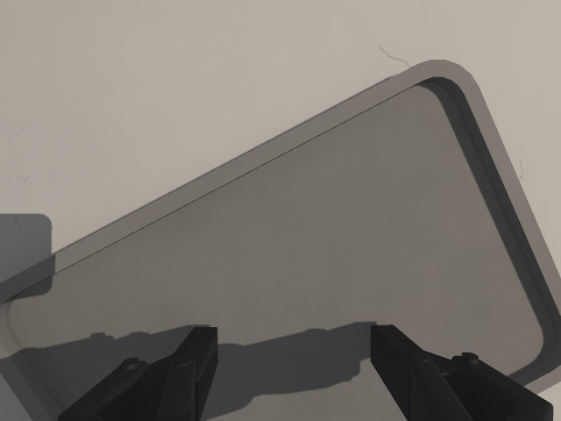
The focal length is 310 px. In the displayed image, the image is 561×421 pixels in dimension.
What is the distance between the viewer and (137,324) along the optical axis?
0.127 m

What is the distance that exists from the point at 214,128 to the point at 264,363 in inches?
3.89

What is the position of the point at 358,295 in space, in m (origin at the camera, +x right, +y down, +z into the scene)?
(0.033, 0.035, 0.131)

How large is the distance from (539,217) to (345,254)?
8.7 cm

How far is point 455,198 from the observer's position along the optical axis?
130mm

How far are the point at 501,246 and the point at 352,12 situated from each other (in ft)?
0.374

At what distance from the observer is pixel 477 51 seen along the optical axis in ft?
0.421

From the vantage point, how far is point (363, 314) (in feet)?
0.434

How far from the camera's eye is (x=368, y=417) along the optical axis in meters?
0.137

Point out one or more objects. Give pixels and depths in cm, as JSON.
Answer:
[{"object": "tray", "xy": [308, 266], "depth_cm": 12.9}]

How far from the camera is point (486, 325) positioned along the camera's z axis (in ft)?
0.446

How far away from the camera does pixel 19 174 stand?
122mm

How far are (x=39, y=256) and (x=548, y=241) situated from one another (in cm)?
21.3

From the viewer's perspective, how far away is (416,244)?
0.430 ft

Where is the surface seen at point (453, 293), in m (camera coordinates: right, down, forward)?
(0.074, 0.035, 0.134)
